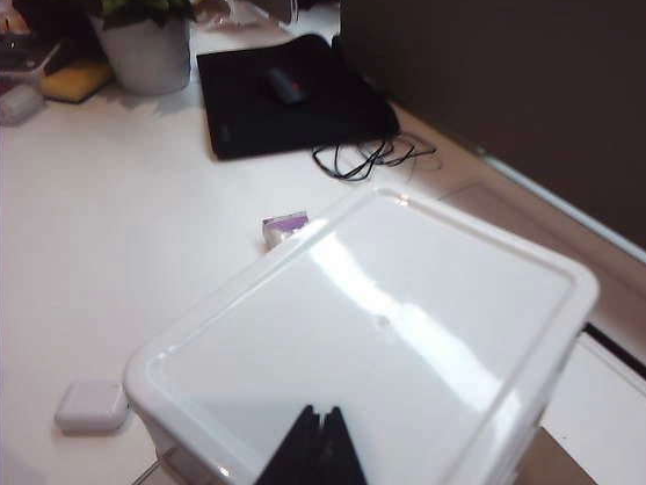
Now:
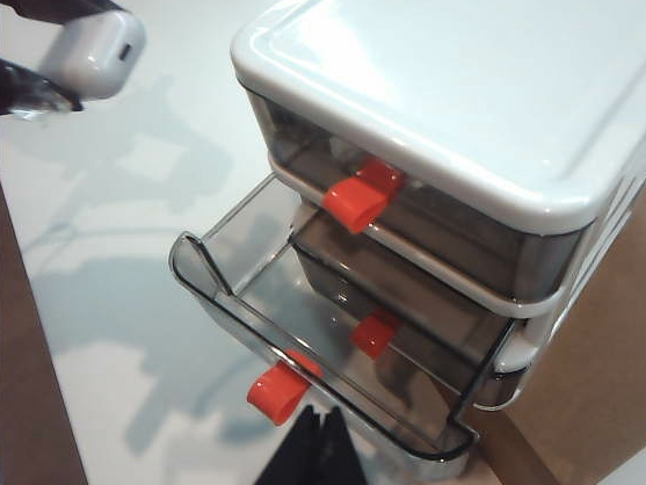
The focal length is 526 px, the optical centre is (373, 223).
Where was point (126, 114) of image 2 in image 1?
[52, 302]
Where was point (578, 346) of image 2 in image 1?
out of view
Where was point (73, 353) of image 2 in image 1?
out of view
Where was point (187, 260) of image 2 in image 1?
out of view
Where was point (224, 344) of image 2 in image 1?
out of view
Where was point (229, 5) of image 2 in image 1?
[175, 194]
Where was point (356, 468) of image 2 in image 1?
on the gripper
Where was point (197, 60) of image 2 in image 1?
[135, 249]
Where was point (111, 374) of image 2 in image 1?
out of view
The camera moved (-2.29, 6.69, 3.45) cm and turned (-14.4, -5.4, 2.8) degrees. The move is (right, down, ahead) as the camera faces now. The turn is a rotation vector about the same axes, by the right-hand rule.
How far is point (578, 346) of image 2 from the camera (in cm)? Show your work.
In image 1: out of view, so can't triangulate
Estimated depth ≈ 27.3 cm
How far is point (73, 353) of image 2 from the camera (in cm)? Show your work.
In image 1: out of view, so can't triangulate
Estimated depth ≈ 39.4 cm
